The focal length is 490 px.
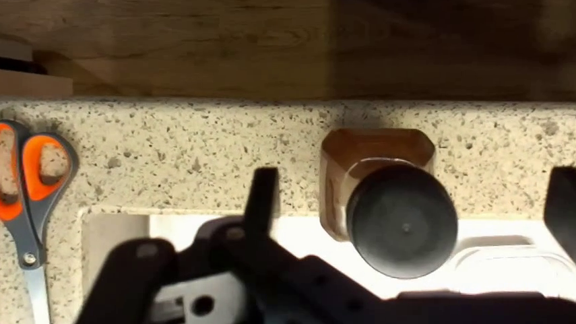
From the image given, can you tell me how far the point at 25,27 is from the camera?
1.304m

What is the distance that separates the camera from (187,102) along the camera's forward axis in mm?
403

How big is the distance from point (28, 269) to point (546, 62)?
121.9cm

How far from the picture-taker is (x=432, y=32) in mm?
1221

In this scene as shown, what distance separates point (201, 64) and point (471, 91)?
699 millimetres

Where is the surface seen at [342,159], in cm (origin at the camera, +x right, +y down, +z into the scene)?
(2.8, -0.2, 25.4)

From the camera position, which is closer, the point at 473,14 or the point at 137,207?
the point at 137,207

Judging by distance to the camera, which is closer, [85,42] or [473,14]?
[473,14]

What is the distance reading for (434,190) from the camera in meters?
0.181

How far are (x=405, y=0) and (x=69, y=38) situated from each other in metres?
0.865

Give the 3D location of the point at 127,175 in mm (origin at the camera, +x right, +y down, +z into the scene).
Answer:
(-127, 10, 407)

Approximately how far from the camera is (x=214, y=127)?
39.9cm

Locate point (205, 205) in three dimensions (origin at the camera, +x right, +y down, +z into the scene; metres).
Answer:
(-0.066, 0.034, 0.406)

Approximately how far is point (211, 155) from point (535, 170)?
0.857ft

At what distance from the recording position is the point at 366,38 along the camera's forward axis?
123.8 cm

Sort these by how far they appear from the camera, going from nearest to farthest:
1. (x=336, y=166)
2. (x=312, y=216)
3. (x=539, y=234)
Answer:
(x=336, y=166)
(x=312, y=216)
(x=539, y=234)

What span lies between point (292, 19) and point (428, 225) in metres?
1.137

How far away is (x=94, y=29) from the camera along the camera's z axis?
129.2cm

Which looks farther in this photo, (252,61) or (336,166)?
(252,61)

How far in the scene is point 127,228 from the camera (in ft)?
1.668

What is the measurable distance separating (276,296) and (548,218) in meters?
0.108

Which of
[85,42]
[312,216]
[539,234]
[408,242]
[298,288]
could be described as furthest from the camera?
[85,42]

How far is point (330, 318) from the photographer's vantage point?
8.3 centimetres
